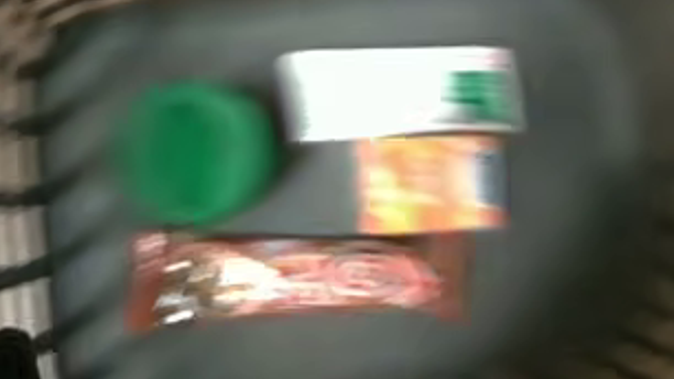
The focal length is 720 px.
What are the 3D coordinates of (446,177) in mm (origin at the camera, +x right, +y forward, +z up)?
(62, 406, 7)

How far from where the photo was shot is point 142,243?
0.40m

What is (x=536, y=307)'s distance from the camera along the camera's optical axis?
43.2 cm

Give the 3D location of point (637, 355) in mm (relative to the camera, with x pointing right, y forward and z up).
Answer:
(171, 407, -94)

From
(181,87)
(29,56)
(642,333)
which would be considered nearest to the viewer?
(29,56)

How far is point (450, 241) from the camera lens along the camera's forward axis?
420mm

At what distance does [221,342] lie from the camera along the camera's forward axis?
401 mm

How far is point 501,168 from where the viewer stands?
1.434ft

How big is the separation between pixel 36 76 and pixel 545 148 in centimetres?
29.8

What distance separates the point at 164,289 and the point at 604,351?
0.834ft

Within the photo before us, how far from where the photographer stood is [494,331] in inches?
16.74

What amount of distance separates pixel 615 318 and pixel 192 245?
0.26 meters

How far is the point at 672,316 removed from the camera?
0.43 metres

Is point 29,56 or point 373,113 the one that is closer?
point 29,56

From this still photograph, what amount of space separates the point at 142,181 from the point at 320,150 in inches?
3.96

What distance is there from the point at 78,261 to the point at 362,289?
15.1cm

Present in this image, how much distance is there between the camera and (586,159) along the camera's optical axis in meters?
0.45

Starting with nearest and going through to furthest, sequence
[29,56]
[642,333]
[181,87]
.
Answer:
1. [29,56]
2. [181,87]
3. [642,333]

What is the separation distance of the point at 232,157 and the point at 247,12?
0.09 metres

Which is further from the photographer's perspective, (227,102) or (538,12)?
(538,12)

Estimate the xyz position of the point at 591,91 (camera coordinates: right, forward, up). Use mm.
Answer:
(165, 450, 63)

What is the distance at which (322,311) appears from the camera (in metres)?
0.41

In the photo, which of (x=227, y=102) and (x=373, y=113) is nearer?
(x=227, y=102)
